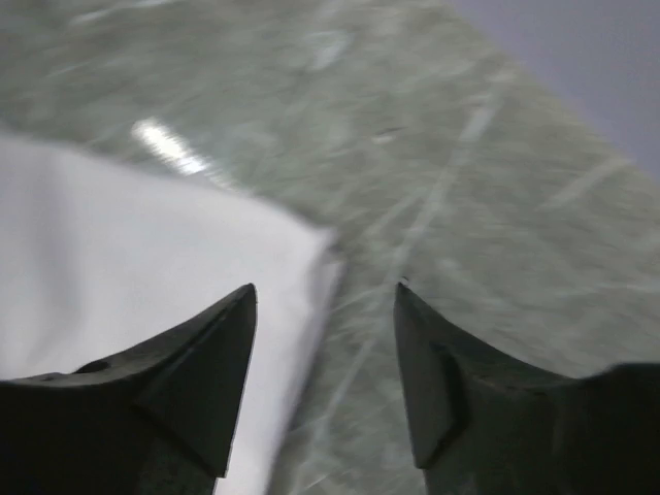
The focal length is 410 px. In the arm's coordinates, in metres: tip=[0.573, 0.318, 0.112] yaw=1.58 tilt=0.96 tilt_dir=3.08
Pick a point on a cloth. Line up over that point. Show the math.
Cloth: at (116, 253)
Going straight down, the gripper lands at: (315, 289)
Gap right in the picture ≈ -0.113 m
Gap up in the picture ≈ 0.021 m
Picture right, in the arm's axes = (cos(yaw), sin(yaw)) = (cos(1.58), sin(1.58)) = (-0.009, 1.000)
Picture up, in the arm's axes = (-sin(yaw), cos(yaw)) = (-1.000, -0.009)
Move = gap right * picture right + gap up * picture up = -0.113 * (-0.009, 1.000) + 0.021 * (-1.000, -0.009) = (-0.020, -0.113) m
Goal = tip + move = (0.573, 0.318) + (-0.020, -0.113) = (0.553, 0.205) m
Distance to move = sqrt((-0.020)^2 + (-0.113)^2) = 0.115 m
Lined up before the move (within 0.02 m)? 0.115 >= 0.02, so no
